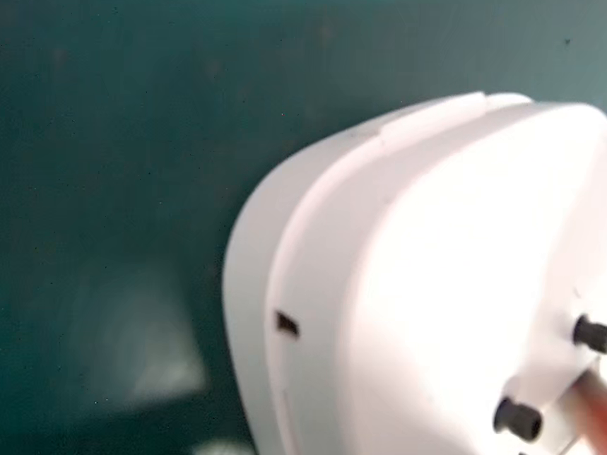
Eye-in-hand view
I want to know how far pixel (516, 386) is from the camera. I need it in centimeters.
Close to 9.4 centimeters.
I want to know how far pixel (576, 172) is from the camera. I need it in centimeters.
Close to 9.8 centimeters.
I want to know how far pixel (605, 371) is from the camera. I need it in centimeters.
Close to 11.6 centimeters.
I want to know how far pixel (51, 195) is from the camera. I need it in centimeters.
Close to 7.5 centimeters.
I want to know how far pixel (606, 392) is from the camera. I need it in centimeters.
Close to 10.7 centimeters.
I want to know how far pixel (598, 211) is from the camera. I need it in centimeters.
Close to 10.5 centimeters.
